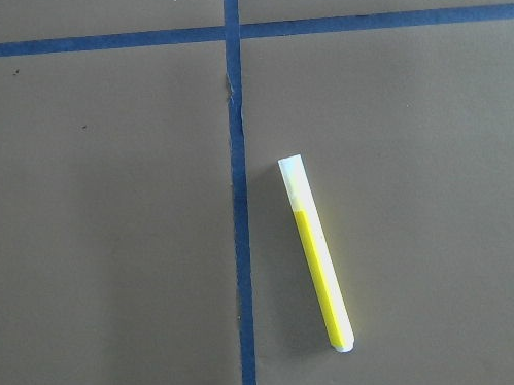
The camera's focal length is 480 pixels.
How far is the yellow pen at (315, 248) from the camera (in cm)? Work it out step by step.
Physical span ~ 13.4 cm
Edge pixels: (289, 156), (345, 351)
Span in the image = sqrt((345 - 289)**2 + (351 - 156)**2) = 203 px
Depth = focal length * physical span / span in the image = 480 * 13.4 / 203 = 31.7 cm
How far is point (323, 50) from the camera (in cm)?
32.6
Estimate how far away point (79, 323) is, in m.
0.34
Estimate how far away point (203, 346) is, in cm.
33.4
